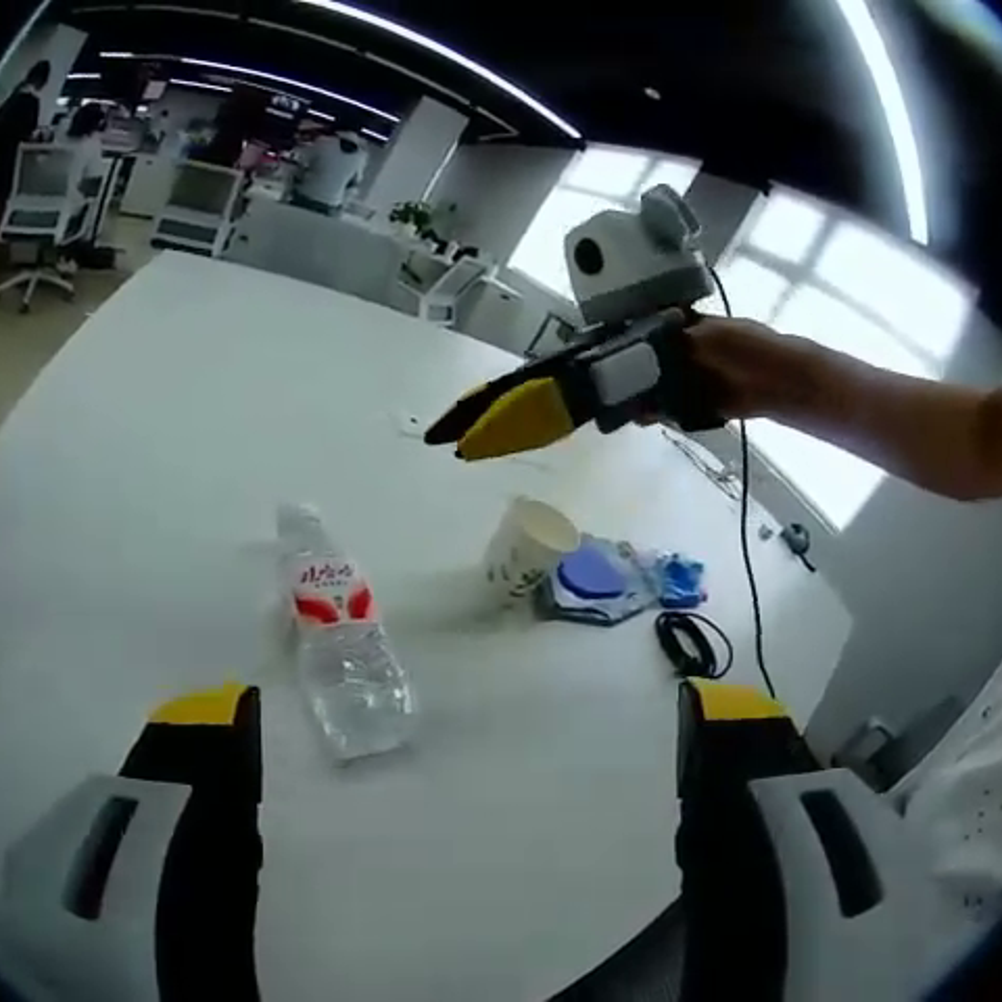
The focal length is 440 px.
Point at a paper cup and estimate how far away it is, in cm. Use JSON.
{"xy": [529, 550], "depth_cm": 34.9}
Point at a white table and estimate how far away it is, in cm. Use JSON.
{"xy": [103, 481], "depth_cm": 25.4}
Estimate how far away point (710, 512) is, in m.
1.063
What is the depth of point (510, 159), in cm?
446.8
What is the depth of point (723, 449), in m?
2.384
